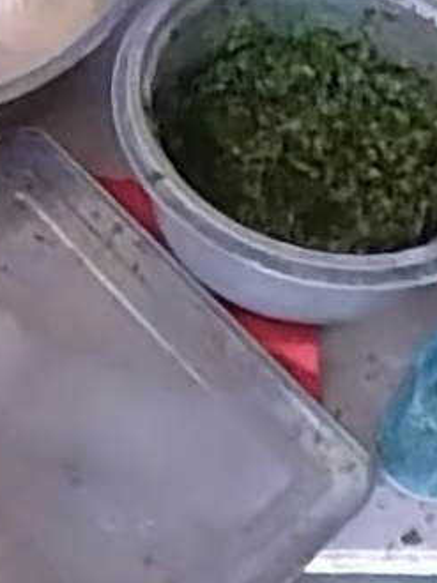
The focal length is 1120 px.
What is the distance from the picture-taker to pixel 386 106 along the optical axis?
0.782 m

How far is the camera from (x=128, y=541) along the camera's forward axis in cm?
67.0

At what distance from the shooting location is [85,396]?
709 mm

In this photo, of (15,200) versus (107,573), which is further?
(15,200)

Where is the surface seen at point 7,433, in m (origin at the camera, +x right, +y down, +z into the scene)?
(-0.129, 0.087, 0.694)

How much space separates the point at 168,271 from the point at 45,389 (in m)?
0.112

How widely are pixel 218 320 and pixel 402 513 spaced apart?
15.8 cm

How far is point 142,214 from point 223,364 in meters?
0.125

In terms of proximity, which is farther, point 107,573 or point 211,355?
point 211,355

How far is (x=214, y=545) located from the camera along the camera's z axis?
67.3 centimetres

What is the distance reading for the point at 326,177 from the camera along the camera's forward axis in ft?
2.451

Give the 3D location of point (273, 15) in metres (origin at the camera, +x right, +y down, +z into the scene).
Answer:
(0.039, -0.194, 0.779)

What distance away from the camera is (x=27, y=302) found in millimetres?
736

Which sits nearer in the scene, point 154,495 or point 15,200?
point 154,495

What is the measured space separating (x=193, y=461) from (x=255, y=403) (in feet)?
0.176

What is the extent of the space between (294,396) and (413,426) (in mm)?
96

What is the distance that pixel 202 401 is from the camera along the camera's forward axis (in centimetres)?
71.2

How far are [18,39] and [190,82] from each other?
132 millimetres

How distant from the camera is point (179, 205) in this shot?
63.4cm

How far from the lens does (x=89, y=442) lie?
2.286 ft

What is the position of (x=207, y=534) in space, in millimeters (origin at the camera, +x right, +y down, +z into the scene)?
(-7, 140, 676)
